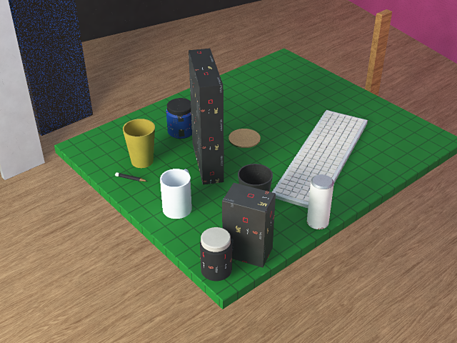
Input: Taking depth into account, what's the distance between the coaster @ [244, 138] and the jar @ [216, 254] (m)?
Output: approx 0.55 metres
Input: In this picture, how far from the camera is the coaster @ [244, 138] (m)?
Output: Looks like 1.83 metres.
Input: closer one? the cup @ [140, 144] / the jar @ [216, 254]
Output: The closer one is the jar.
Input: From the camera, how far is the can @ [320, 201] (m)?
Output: 1.48 metres.
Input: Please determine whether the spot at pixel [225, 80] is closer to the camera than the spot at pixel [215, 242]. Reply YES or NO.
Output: NO.
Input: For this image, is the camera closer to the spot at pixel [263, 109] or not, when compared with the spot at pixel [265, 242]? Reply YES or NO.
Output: NO.
